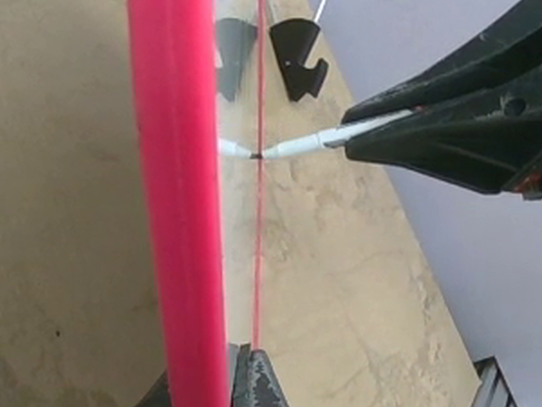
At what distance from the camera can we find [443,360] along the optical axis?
0.657 meters

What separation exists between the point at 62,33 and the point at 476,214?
1.634 feet

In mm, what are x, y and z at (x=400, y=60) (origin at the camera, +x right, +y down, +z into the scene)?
(133, -147, 741)

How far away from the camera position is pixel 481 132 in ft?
1.043

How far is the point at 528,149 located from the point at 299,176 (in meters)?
0.246

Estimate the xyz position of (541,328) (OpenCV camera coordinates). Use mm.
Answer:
(284, 132, 736)

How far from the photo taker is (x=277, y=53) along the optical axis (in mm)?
602

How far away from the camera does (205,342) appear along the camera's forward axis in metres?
0.079

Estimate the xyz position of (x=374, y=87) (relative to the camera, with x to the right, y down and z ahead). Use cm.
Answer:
(11.0, -12.2, 75.9)

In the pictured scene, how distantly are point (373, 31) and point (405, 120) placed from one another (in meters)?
0.449

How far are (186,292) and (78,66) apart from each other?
1.065 feet

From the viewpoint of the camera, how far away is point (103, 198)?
35.0cm

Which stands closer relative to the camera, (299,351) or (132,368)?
(132,368)

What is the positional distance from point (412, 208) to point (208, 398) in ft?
2.308

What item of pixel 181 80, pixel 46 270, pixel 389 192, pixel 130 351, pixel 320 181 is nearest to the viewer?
pixel 181 80

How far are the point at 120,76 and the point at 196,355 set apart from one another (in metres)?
0.344

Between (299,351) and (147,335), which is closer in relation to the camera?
(147,335)

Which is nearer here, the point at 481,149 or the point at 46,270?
the point at 46,270

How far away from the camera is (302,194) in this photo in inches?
21.38

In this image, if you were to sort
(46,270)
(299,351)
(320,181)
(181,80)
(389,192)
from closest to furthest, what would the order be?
(181,80) → (46,270) → (299,351) → (320,181) → (389,192)

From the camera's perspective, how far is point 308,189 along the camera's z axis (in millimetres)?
556

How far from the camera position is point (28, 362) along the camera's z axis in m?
0.273

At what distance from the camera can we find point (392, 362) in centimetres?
56.3
